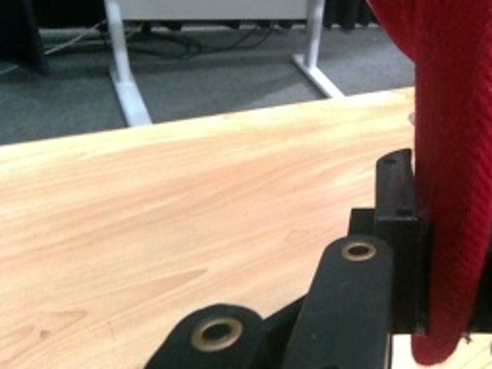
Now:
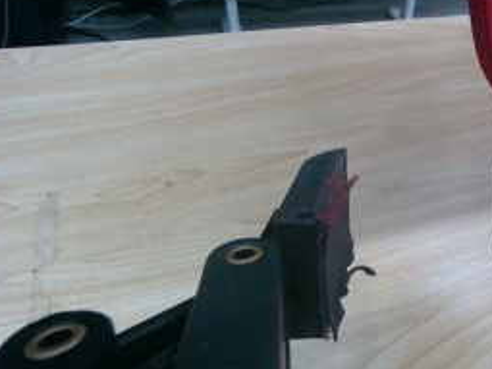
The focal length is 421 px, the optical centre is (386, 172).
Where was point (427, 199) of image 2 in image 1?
hidden
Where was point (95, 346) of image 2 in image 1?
on the gripper
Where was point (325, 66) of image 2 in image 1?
[222, 165]
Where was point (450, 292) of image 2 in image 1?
out of view
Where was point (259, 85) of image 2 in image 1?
[150, 194]
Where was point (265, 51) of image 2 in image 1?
[156, 151]
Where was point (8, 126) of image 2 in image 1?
out of view
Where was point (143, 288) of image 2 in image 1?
out of view
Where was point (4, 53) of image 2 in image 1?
out of view
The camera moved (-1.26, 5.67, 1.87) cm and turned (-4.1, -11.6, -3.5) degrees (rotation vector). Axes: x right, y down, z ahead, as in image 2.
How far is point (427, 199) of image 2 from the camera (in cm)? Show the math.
Same point in image 1: hidden, so can't triangulate
Depth ≈ 28.3 cm
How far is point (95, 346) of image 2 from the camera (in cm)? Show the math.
Same point in image 1: it moves with the camera, so can't triangulate
Depth ≈ 5.5 cm
